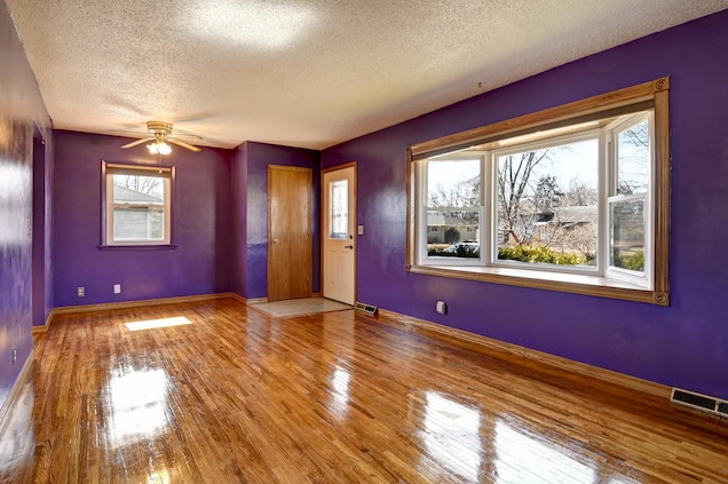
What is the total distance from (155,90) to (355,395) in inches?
132

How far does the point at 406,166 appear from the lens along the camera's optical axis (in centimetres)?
480

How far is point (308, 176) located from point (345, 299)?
2.13 m

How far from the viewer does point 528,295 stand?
3.50 metres

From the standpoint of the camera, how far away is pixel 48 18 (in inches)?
99.8

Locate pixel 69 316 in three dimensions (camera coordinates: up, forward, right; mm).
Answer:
(-986, 5223, -3901)

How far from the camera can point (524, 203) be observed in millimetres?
4250

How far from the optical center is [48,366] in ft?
10.7

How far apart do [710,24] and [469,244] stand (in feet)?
8.95

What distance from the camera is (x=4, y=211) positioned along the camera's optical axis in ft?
7.74

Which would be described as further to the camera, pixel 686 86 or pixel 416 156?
pixel 416 156

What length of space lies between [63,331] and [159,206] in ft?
7.36

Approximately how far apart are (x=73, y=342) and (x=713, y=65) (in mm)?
5743

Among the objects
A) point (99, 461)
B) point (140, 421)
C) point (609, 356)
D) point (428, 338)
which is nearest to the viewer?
point (99, 461)

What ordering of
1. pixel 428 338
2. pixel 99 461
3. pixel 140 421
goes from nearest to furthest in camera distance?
pixel 99 461 → pixel 140 421 → pixel 428 338

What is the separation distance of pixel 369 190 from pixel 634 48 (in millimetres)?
3316

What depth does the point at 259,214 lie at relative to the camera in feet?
20.1

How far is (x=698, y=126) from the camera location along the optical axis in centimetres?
253

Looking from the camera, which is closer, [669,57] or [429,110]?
[669,57]

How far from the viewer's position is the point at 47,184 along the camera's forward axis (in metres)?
4.51

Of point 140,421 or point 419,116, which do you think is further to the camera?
point 419,116

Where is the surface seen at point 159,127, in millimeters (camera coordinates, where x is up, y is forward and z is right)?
(1396, 4816, -2491)

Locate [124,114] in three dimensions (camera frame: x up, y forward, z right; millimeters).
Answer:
(1473, 4578, -2779)
